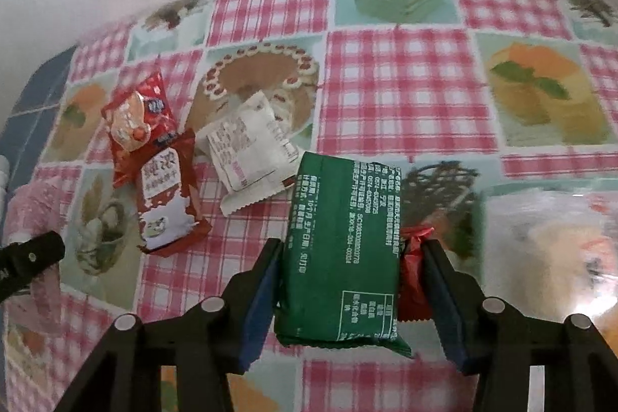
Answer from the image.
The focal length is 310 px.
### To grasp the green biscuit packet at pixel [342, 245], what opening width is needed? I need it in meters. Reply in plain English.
The true width of the green biscuit packet at pixel [342, 245] is 0.040 m.

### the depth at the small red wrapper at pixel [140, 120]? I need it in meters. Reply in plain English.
The small red wrapper at pixel [140, 120] lies at roughly 0.203 m from the camera.

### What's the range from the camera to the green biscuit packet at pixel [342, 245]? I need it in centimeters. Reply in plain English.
Measured from the camera, the green biscuit packet at pixel [342, 245] is 10.5 cm away.

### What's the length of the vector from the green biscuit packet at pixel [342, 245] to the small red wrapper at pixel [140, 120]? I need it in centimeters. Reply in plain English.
From the green biscuit packet at pixel [342, 245] to the small red wrapper at pixel [140, 120] it is 19.9 cm.

